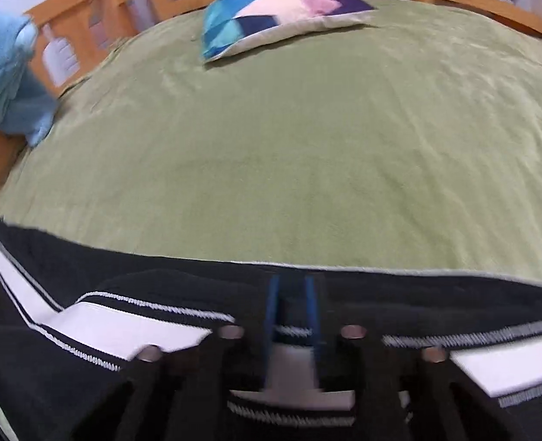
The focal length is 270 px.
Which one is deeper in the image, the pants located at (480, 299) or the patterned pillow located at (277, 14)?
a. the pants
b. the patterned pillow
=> b.
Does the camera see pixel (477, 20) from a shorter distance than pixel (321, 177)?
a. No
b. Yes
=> a.
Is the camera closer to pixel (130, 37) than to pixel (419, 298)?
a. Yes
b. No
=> b.
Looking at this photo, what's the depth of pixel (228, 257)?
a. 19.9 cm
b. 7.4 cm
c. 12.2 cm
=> a.
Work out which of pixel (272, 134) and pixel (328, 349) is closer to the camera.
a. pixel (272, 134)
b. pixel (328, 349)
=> b.
